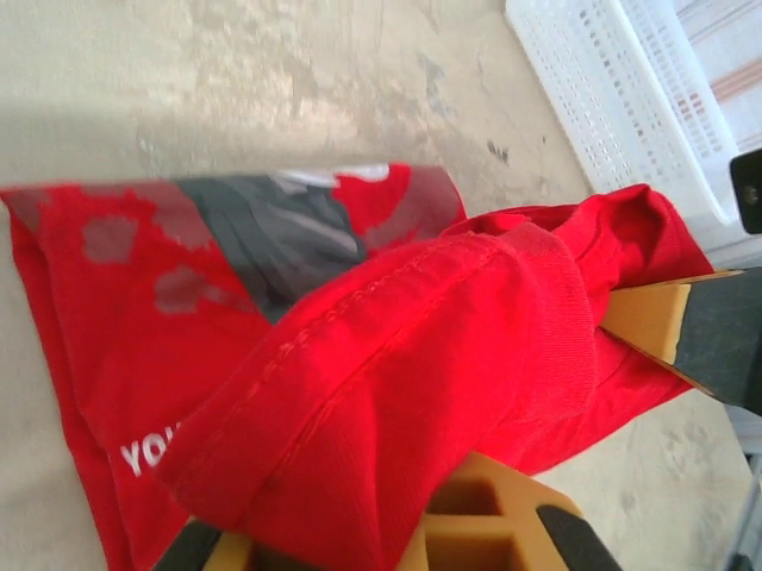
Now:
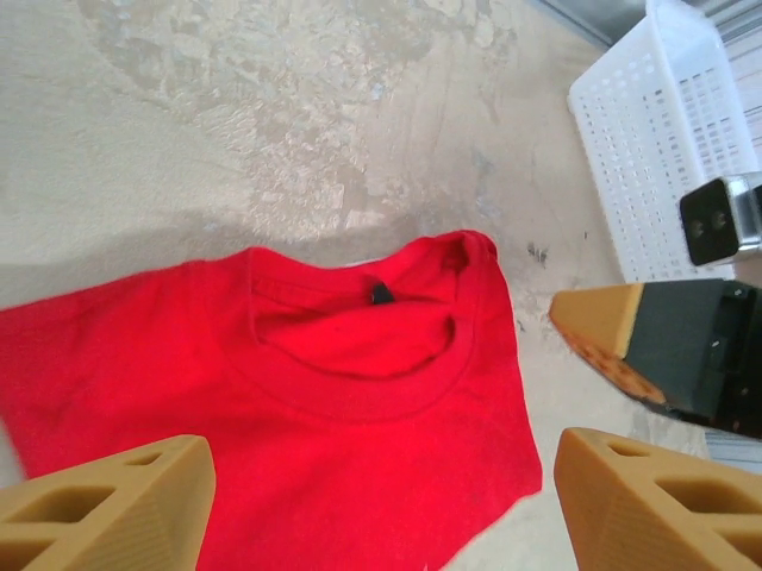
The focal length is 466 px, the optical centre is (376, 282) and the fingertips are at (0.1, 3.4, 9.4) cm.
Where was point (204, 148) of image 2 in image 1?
[139, 28]
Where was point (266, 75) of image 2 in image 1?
out of view
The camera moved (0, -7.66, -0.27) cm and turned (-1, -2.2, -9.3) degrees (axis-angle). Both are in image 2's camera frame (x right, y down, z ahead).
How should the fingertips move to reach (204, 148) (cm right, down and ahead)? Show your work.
Same point in image 1: (139, 28)
Lens distortion: small
Without the rotation = (139, 28) rotated by (1, 2.2, 9.3) degrees = (203, -12)
Parallax in y = -12 - 148 = -160 px
Pixels from centre = -12 - 282 = -294 px
Depth = (focal length * move down - pixels from centre * move ahead) / parallax = (466 * (-7.66) - (-294) * (-0.27)) / (-160) = (-3569.56 - 79.38) / (-160) = -3648.94 / (-160) = 22.8 cm
Right of the camera = (x - centre x) * depth / focal length = (204 - 376) * 22.8 / 466 = -8.4 cm
Down from the camera = (y - centre y) * depth / focal length = (148 - 282) * 22.8 / 466 = -6.6 cm
Offset = (right, down, depth) - fingertips = (-8.4, -6.6, 22.8) - (0.1, 3.4, 9.4) = (-8.5, -10.0, 13.4) cm
Between the fingers? no
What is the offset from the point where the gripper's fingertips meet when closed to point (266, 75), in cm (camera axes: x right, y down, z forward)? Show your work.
Same point in image 1: out of view, so can't triangulate
Depth: about 25.7 cm
Right of the camera = (x - centre x) * depth / focal length = (266 - 376) * 25.7 / 466 = -6.1 cm
Down from the camera = (y - centre y) * depth / focal length = (75 - 282) * 25.7 / 466 = -11.4 cm
Offset = (right, down, depth) - fingertips = (-6.1, -11.4, 25.7) - (0.1, 3.4, 9.4) = (-6.2, -14.8, 16.3) cm
Between the fingers? no
